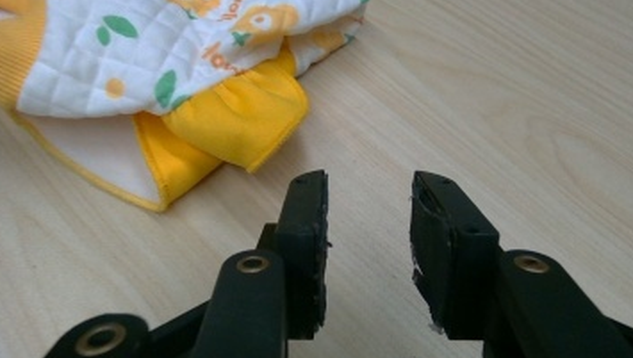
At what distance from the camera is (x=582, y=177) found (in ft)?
0.560

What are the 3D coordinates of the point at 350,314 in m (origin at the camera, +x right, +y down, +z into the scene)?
(0.012, 0.049, 0.138)

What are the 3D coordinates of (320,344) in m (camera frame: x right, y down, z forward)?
(0.001, 0.057, 0.133)

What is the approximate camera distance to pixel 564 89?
0.197 metres

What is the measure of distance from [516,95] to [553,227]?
2.86 inches

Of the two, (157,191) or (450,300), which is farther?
(157,191)

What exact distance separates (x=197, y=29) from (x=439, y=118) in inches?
4.54

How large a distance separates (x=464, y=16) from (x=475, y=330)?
0.199 m

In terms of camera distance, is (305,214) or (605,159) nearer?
(305,214)

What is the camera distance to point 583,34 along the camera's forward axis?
0.219 meters

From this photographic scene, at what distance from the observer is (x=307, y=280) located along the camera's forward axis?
0.077m

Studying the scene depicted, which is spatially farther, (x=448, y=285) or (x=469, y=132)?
(x=469, y=132)

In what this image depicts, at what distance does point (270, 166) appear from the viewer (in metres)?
0.166

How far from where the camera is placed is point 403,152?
0.173 m

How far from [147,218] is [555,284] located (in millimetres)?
139

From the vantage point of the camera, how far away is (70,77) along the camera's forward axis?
139 mm

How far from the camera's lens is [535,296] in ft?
0.196

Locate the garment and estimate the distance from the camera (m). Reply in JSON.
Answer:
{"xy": [173, 45], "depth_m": 0.150}
